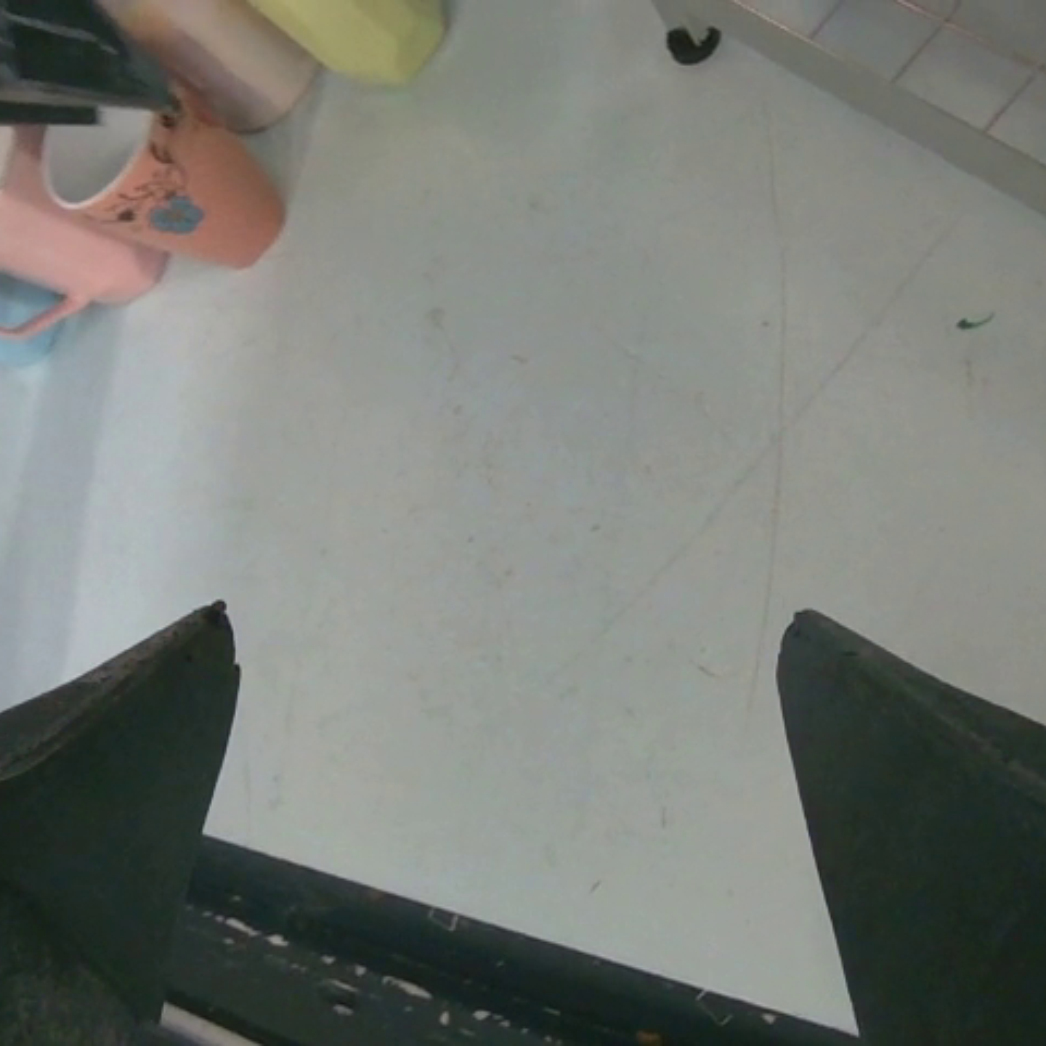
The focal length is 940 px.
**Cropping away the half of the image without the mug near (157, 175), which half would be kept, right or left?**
left

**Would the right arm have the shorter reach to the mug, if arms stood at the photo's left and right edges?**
no

